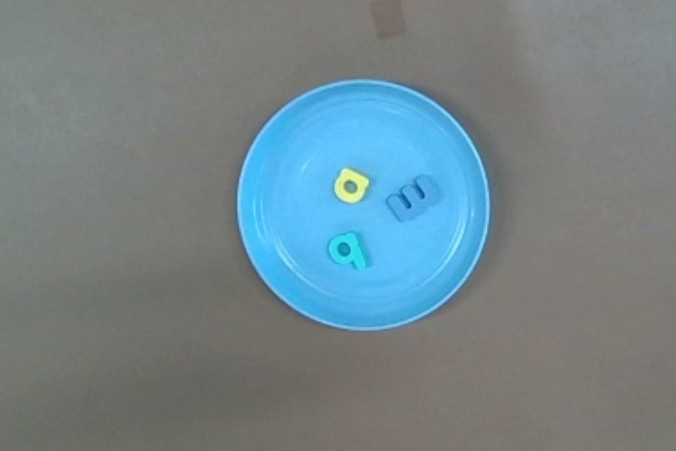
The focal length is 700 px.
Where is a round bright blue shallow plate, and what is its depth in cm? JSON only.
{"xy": [376, 128], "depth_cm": 55.8}
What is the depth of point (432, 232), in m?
0.568
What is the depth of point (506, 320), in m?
0.584
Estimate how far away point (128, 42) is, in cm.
55.4
